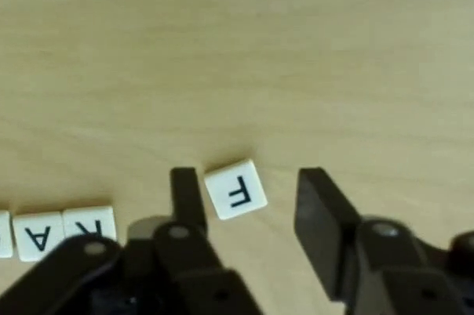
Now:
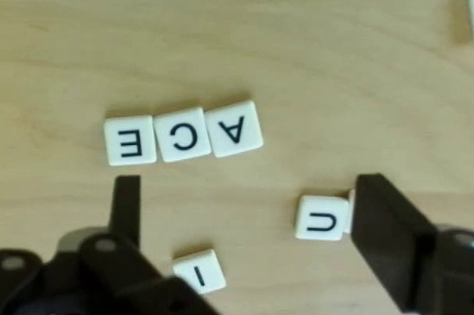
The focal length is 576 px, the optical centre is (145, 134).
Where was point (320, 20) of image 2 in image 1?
[128, 151]
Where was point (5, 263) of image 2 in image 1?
on the gripper
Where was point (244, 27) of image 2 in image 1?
[56, 143]
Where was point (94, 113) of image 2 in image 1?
out of view
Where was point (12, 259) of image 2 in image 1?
on the gripper
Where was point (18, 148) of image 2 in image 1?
out of view
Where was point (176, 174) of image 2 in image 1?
out of view
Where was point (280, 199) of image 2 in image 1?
hidden
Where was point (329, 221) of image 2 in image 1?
out of view
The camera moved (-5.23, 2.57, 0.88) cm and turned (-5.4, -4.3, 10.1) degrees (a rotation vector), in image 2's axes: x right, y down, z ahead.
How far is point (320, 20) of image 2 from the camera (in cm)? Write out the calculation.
Same point in image 1: (128, 151)
Lens distortion: small
With the camera's turn undone = (128, 151) rotated by (5.4, 4.3, -10.1) degrees = (170, 96)
Shift in x = 170 - 320 = -150 px
Pixels from centre = 170 - 145 = 25 px
Depth = (focal length · move right - pixels from centre · move ahead) / shift = (576 · (-5.23) - 25 · 0.88) / (-150) = (-3012.48 - 22) / (-150) = -3034.48 / (-150) = 20.2 cm
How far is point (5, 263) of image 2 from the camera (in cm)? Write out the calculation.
Same point in image 1: it moves with the camera, so can't triangulate
Estimated depth ≈ 11.3 cm
